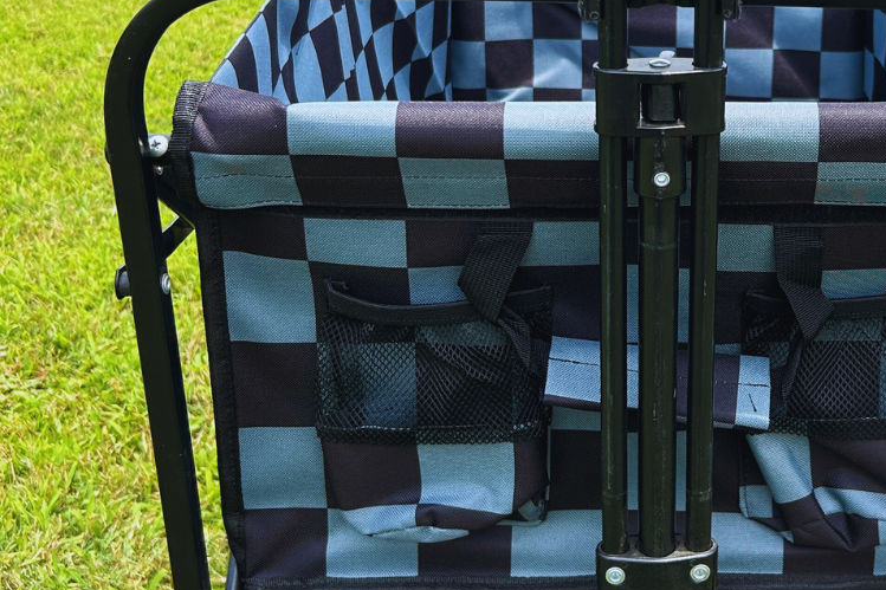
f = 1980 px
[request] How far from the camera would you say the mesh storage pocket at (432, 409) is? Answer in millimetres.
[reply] Around 1001 millimeters.
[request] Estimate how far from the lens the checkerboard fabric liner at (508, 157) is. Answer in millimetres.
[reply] Around 933 millimeters.
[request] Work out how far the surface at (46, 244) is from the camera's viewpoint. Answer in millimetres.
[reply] Around 1882 millimeters.
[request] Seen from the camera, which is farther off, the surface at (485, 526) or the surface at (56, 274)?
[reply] The surface at (56, 274).
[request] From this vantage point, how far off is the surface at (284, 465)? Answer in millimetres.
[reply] Around 1011 millimeters.
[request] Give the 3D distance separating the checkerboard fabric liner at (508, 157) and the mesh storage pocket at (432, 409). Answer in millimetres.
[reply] Around 148 millimeters.
